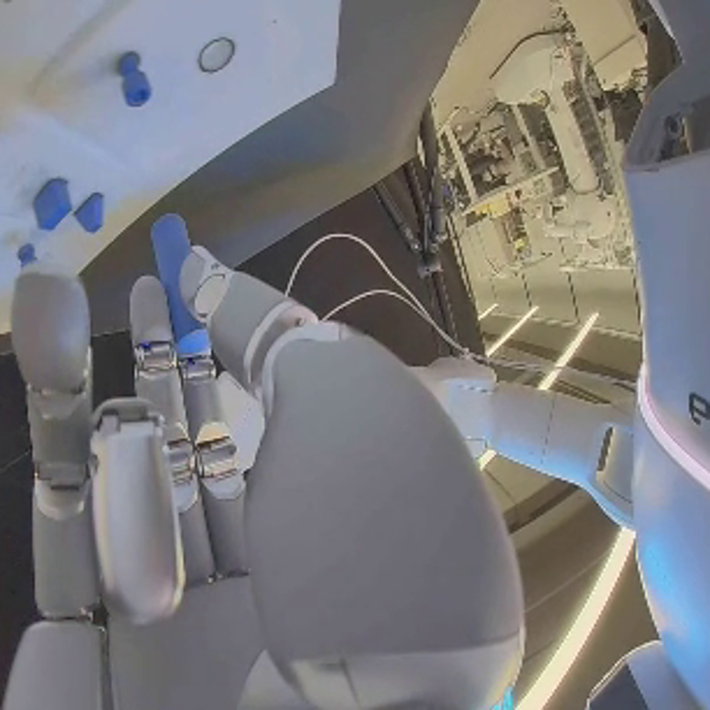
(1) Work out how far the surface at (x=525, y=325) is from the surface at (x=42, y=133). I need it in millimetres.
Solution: About 5180 mm.
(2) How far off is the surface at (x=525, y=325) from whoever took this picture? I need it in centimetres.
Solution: The camera is 448.4 cm from the surface at (x=525, y=325).
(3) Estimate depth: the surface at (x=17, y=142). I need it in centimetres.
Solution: I'd estimate 7.9 cm.
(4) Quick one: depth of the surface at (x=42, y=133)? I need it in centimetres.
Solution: 8.9 cm, roughly.
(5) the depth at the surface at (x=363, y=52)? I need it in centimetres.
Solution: Depth: 21.9 cm.
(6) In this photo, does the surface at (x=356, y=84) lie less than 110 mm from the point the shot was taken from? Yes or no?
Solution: no
